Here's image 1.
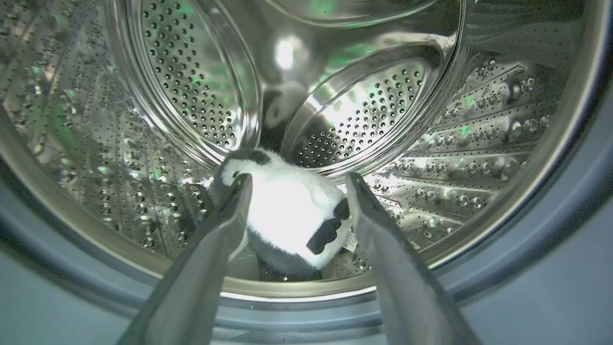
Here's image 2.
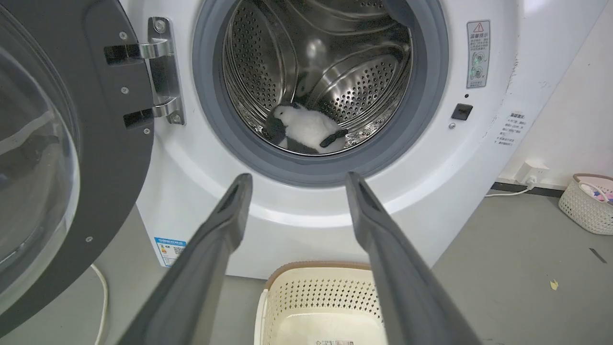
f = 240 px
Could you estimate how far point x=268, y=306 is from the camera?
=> roughly 41.7 centimeters
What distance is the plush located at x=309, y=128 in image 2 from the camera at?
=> roughly 55.3 centimeters
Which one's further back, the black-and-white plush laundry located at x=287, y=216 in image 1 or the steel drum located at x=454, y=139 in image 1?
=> the steel drum
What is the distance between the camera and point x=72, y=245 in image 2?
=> roughly 27.0 centimeters
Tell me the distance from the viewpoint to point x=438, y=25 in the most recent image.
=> roughly 26.4 centimeters
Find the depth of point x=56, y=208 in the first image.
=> roughly 15.2 centimeters
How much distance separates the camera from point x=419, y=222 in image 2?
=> roughly 41.5 centimeters
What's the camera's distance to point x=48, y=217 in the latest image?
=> roughly 19.1 centimeters
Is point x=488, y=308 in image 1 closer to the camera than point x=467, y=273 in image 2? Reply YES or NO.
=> YES
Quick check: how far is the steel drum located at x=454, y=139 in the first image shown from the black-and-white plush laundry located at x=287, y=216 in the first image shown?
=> roughly 26.5 centimeters
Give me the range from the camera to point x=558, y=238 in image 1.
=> roughly 10.7 centimeters
